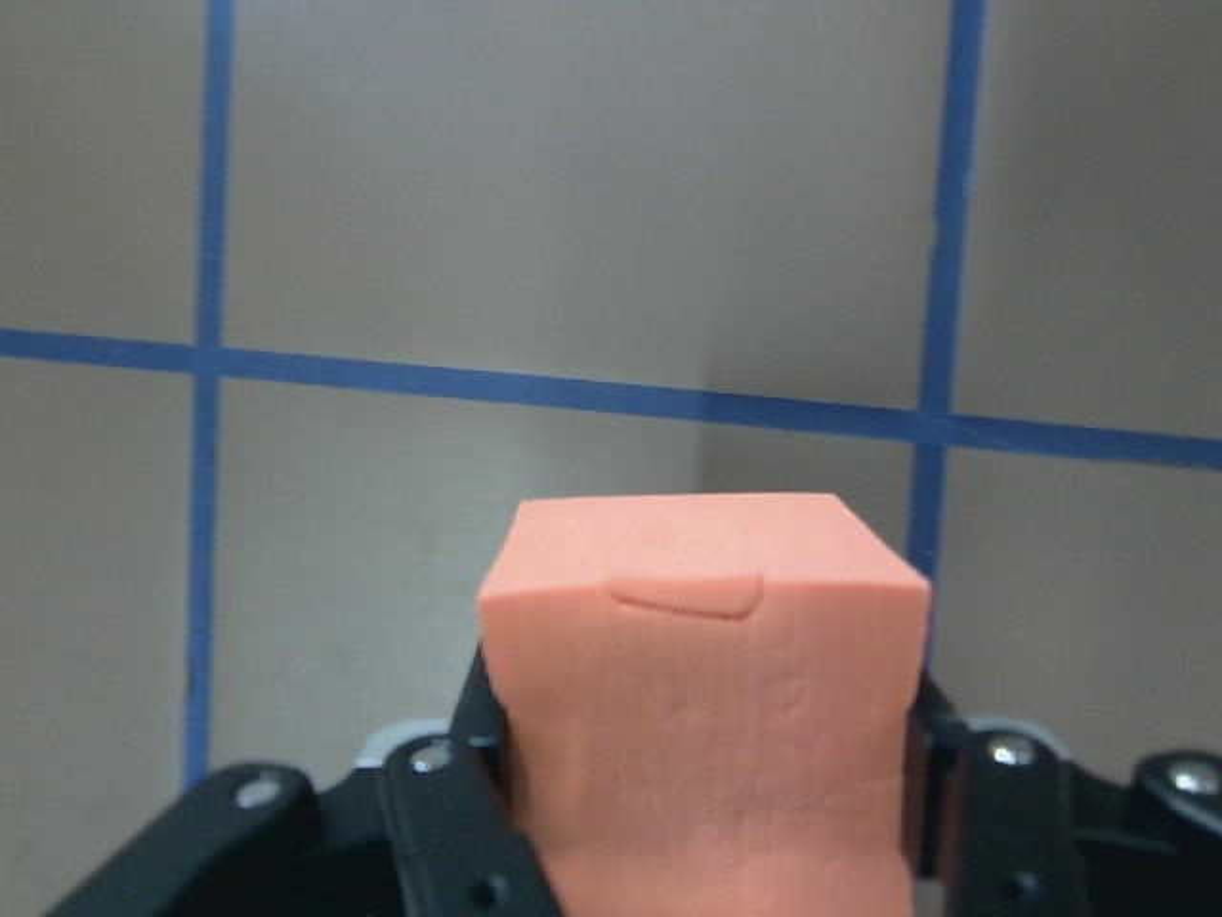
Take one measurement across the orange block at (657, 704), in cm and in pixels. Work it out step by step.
Actual span ≈ 5.7 cm
Endpoints: (503, 704), (909, 704)
Span in the image = 909 - 503 = 406 px
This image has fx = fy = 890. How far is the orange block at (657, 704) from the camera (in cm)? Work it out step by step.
Depth = focal length × actual span / span in the image = 890 × 5.7 / 406 = 12.5 cm
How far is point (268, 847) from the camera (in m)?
0.097
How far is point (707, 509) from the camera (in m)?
0.164
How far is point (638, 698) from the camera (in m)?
0.123
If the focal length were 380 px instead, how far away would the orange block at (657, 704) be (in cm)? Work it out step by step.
Depth = focal length × actual span / span in the image = 380 × 5.7 / 406 = 5.3 cm
